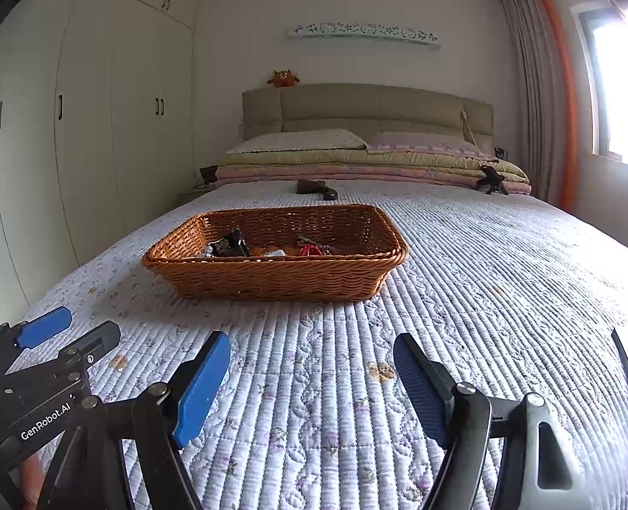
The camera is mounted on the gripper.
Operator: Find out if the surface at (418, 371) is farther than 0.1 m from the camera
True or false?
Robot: False
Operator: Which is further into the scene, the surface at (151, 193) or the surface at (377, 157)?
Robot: surface at (151, 193)
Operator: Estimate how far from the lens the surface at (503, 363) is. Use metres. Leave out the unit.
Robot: 0.174
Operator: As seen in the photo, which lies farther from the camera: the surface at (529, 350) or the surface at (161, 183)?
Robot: surface at (161, 183)
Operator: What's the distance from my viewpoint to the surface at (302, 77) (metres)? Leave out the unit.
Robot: 1.654
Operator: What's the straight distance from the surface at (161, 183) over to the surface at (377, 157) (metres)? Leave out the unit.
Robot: 1.406
